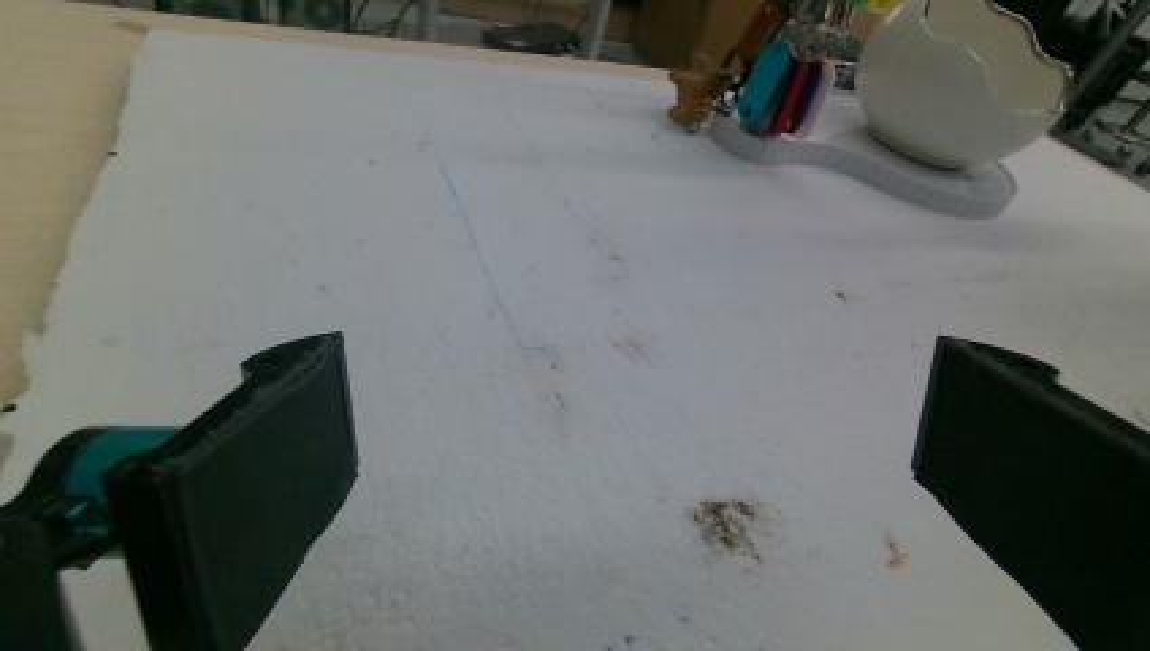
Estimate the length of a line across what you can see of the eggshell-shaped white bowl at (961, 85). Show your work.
Actual size ≈ 14.0 cm
Opposite edges: (855, 84), (1069, 84)
Size in the image = 1069 − 855 = 214 px
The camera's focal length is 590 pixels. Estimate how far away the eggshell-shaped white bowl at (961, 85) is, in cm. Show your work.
Depth = focal length × actual size ÷ size in the image = 590 × 14.0 ÷ 214 = 38.6 cm
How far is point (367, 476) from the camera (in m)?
0.161
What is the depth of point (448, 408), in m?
0.184
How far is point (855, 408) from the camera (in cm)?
22.9
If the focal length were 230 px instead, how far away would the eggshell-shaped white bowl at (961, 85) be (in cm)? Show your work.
Depth = focal length × actual size ÷ size in the image = 230 × 14.0 ÷ 214 = 15.0 cm
